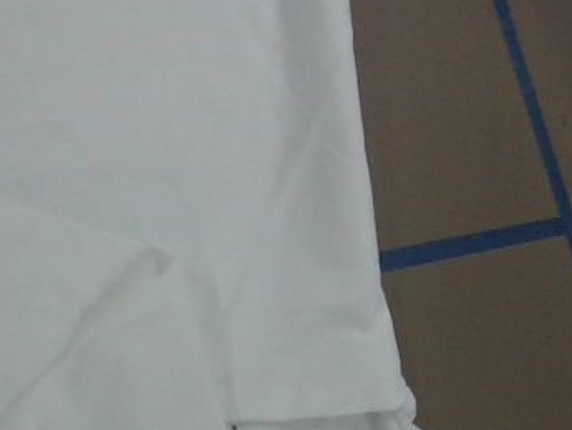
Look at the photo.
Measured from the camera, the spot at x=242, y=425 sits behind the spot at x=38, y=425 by 41 millimetres.
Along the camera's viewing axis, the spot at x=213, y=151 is 344 millimetres out.
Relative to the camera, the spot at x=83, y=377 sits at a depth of 288 millimetres.
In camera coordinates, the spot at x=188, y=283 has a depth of 321 millimetres.
